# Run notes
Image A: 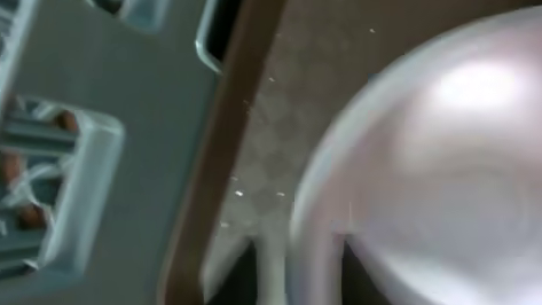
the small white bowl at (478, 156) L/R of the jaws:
right
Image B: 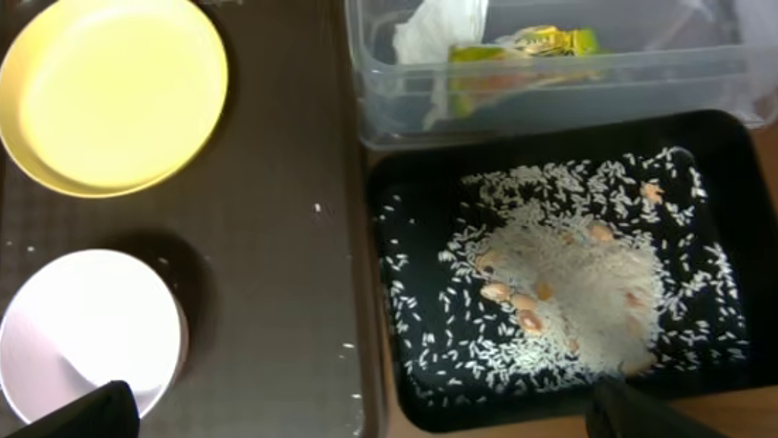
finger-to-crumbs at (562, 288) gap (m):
0.28
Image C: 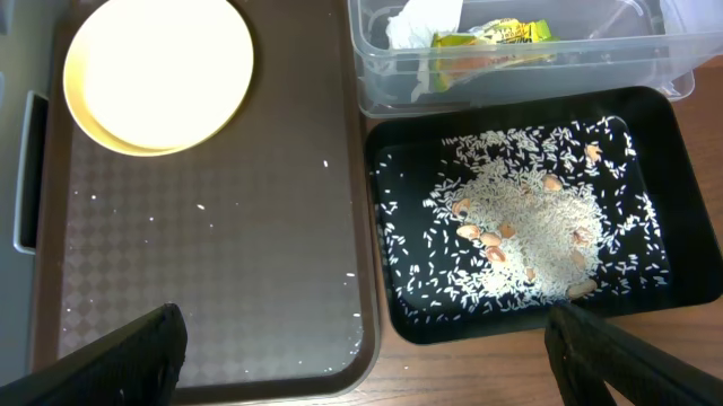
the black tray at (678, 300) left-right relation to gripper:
right
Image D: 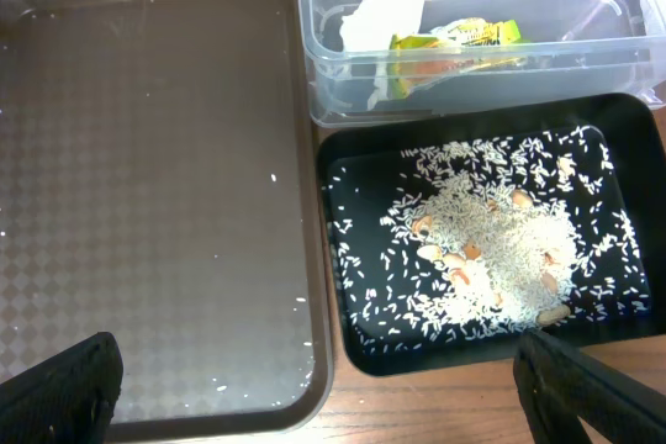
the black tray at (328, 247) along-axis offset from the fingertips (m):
0.22
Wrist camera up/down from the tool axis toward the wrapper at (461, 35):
up
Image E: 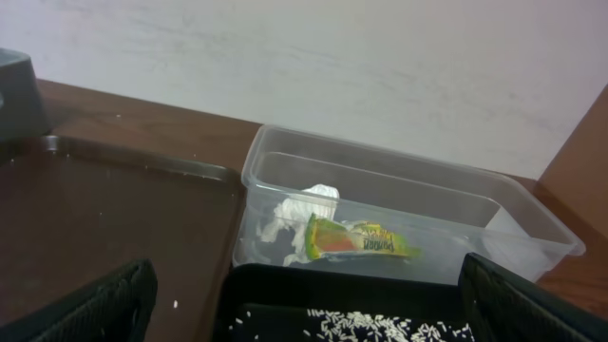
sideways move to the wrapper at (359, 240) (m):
0.05 to the right
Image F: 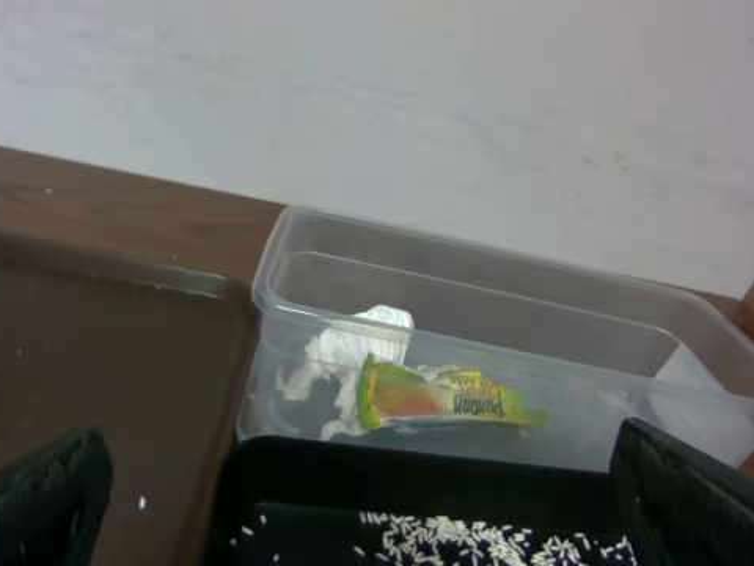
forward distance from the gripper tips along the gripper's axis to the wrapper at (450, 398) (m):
0.15
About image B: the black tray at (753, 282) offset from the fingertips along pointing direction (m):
0.21
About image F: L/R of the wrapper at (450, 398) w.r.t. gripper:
right
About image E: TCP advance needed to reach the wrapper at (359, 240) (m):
0.15
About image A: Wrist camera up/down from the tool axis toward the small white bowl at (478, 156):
up
